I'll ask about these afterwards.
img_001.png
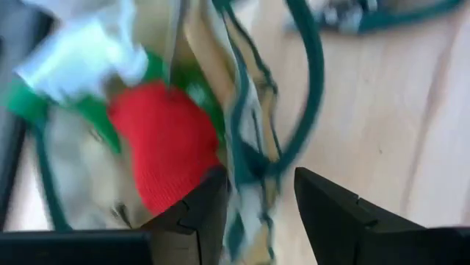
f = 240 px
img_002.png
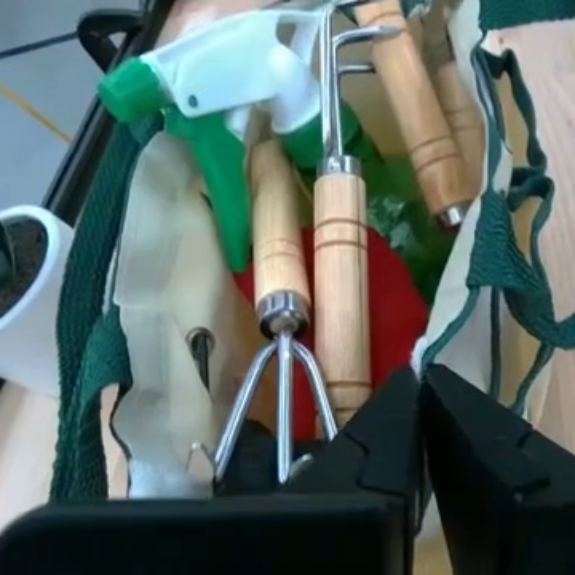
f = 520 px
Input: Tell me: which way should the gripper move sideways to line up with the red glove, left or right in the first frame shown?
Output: left
